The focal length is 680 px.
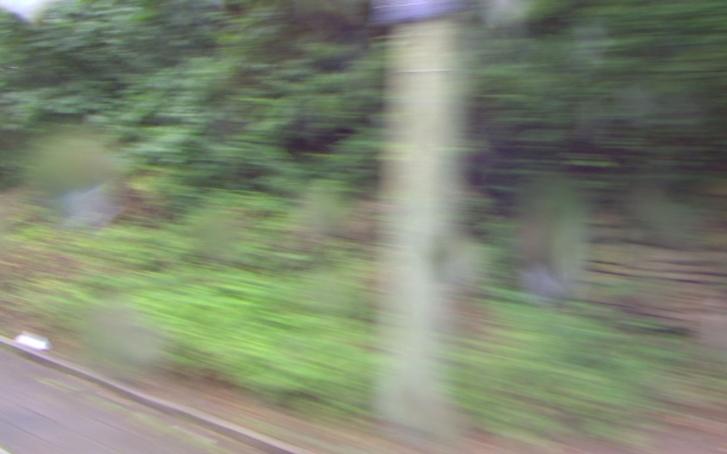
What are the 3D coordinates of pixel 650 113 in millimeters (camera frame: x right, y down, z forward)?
(2369, -915, 5358)

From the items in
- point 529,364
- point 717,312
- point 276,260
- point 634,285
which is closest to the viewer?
point 529,364

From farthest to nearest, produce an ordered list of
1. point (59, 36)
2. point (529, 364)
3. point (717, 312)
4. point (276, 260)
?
point (59, 36)
point (276, 260)
point (717, 312)
point (529, 364)

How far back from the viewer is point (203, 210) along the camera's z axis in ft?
27.1

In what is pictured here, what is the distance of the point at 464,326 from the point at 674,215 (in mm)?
2222

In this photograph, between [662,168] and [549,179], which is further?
[549,179]

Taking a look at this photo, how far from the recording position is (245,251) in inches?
278

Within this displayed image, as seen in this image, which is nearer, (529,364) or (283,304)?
(529,364)

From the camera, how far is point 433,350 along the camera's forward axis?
168 inches

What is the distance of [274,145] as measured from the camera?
840 centimetres

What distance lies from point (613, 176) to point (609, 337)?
59.6 inches

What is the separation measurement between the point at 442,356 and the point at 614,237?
2.61 m

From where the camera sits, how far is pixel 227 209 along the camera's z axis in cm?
781

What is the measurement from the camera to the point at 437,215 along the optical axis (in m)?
4.33

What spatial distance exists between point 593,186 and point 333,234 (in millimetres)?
2658

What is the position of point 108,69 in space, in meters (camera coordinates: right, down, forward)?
(-3.71, -2.25, 11.08)

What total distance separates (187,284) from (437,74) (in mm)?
3412

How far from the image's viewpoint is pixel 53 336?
275 inches

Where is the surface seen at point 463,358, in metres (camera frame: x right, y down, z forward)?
(0.65, 0.83, 4.39)

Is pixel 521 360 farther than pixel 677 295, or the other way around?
pixel 677 295

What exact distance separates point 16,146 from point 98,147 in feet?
12.0

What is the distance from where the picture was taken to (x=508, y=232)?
6342 millimetres

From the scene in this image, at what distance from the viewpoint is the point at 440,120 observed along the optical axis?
435cm
